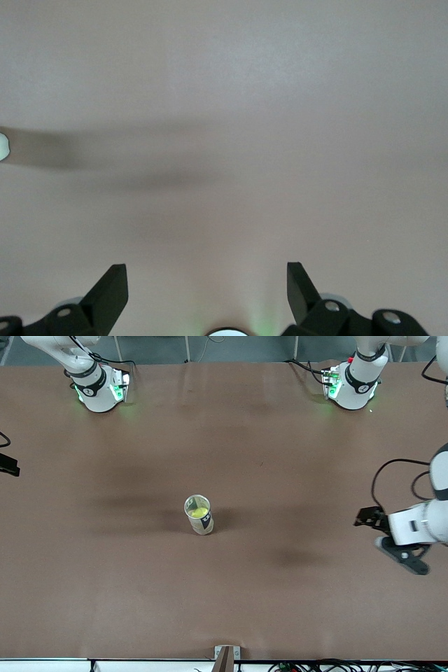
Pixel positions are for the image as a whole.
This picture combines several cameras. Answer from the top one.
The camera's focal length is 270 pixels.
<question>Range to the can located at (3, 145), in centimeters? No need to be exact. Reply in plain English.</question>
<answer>From where the picture was taken, the can located at (3, 145) is about 53 cm away.</answer>
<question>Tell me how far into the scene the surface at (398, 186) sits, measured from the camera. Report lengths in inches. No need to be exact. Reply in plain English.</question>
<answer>Relative to the camera, the surface at (398, 186) sits at a depth of 23 in.</answer>
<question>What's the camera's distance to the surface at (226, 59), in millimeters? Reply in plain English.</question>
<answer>From the viewpoint of this photo, the surface at (226, 59) is 510 mm away.</answer>
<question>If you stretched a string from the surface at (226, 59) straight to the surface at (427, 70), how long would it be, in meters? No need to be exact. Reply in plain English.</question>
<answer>In the real scene, the surface at (226, 59) and the surface at (427, 70) are separated by 0.39 m, point to point.</answer>
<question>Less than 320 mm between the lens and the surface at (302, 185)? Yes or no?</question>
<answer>No</answer>
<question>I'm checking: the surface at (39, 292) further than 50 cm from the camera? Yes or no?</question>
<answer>Yes</answer>
